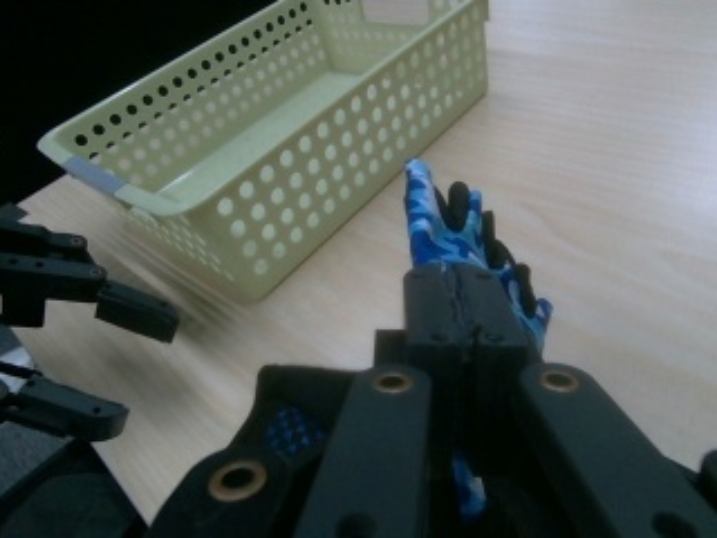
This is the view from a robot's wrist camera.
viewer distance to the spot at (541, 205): 11.6 in
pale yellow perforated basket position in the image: (263, 124)
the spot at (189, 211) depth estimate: 9.6 in
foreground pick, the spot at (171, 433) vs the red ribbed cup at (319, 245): not in view
